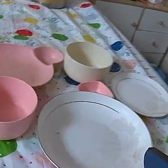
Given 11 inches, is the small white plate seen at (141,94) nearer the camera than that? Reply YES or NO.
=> NO
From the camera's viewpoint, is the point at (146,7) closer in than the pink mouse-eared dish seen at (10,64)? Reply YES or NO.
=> NO
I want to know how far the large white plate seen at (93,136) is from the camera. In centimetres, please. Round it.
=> 44 centimetres
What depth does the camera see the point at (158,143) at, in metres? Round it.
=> 0.47 metres
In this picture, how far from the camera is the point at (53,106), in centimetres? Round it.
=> 44 centimetres
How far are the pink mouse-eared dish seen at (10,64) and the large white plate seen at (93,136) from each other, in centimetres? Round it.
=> 26 centimetres
